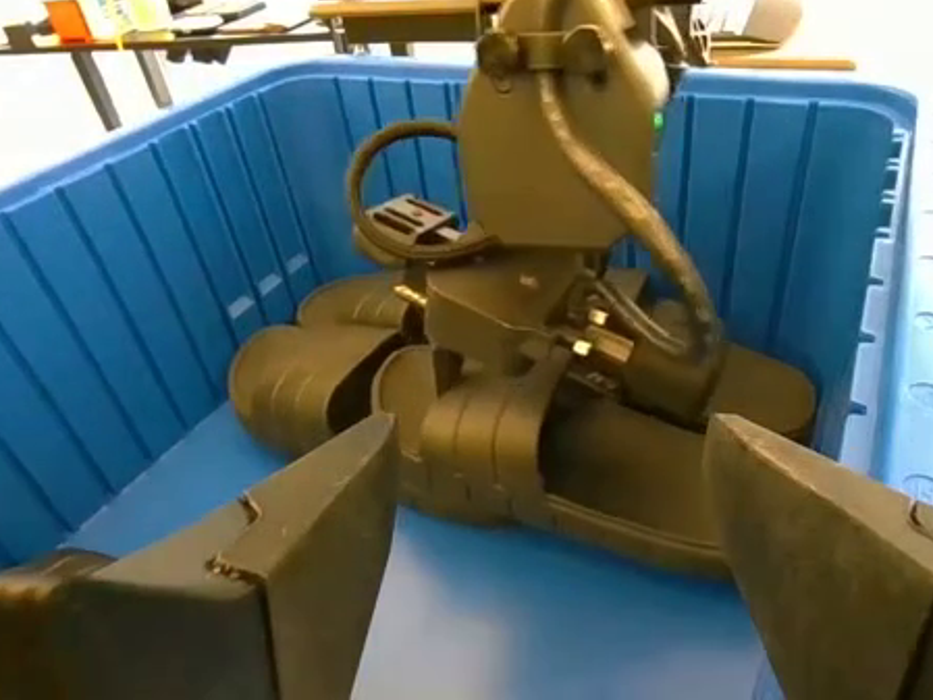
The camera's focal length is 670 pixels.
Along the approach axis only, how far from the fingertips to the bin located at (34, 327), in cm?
roughly 20cm
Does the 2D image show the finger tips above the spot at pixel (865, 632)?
yes
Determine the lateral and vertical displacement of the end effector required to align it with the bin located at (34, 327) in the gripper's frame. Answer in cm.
left by 23cm, then down by 5cm
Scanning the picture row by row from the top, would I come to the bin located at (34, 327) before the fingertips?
yes
